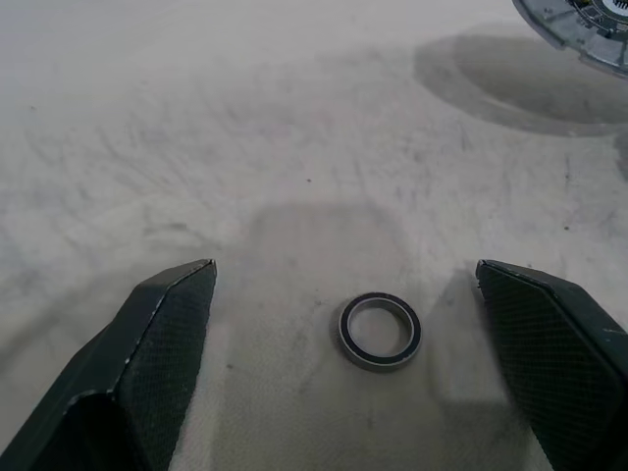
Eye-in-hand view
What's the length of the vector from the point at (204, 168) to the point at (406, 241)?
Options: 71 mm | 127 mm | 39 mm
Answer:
71 mm
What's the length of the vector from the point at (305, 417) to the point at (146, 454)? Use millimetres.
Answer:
30 mm
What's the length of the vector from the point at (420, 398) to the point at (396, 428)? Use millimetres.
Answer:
8 mm
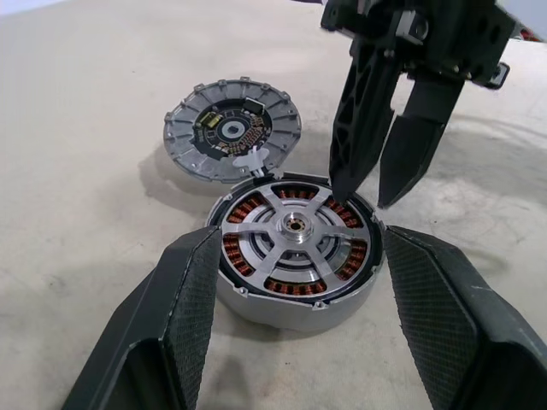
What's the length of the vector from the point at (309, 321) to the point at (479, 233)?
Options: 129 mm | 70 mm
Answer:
129 mm
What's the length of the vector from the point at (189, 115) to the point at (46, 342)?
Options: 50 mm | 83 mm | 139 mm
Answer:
139 mm
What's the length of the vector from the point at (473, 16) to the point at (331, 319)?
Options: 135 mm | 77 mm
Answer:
135 mm
